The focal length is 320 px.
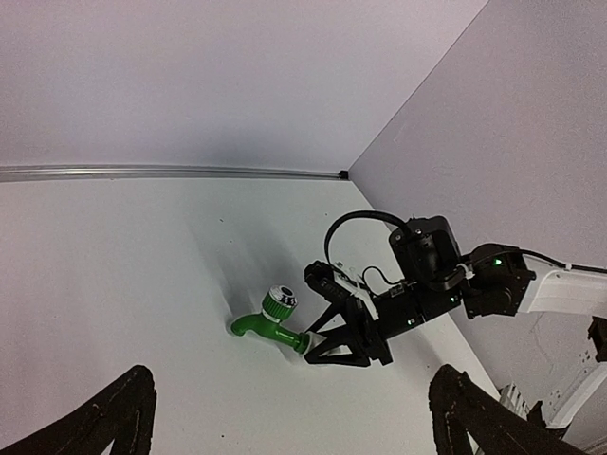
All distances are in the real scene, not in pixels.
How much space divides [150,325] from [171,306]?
3.9cm

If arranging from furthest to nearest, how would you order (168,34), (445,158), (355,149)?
(355,149)
(445,158)
(168,34)

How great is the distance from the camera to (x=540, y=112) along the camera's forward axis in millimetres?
548

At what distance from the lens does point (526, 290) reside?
298 mm

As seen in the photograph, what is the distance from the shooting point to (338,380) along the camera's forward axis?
42.4cm

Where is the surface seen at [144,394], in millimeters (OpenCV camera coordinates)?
(-48, 56, 86)

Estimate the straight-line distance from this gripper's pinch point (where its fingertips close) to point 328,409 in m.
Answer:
0.35

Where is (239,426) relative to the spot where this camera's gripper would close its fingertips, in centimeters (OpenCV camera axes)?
(-6.3, 17.8, 21.7)

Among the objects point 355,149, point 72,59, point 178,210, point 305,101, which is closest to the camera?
point 72,59

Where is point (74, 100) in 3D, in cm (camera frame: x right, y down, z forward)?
(-30.9, -17.0, 35.7)

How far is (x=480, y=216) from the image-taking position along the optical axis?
0.68 m

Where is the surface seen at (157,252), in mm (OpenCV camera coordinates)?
(-187, 42, 412)

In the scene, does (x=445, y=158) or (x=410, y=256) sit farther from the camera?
(x=445, y=158)

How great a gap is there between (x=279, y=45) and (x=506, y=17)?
1.902ft

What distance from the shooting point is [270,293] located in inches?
14.88

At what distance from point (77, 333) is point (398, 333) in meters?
0.37

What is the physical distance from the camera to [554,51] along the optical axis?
49.3cm

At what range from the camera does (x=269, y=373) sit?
1.243 feet

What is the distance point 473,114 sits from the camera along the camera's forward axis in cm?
66.2

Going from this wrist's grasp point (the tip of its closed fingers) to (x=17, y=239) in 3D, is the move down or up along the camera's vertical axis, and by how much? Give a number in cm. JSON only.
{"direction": "up", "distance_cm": 3.0}

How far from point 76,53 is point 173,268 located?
31.9 cm

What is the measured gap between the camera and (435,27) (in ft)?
1.95

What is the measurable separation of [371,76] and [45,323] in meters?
0.72

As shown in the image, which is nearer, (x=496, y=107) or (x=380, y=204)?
(x=496, y=107)

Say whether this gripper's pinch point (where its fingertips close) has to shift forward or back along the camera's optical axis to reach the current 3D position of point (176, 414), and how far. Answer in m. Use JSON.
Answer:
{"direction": "forward", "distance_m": 0.191}

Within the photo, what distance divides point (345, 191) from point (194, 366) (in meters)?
0.60

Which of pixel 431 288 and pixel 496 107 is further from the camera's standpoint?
pixel 496 107
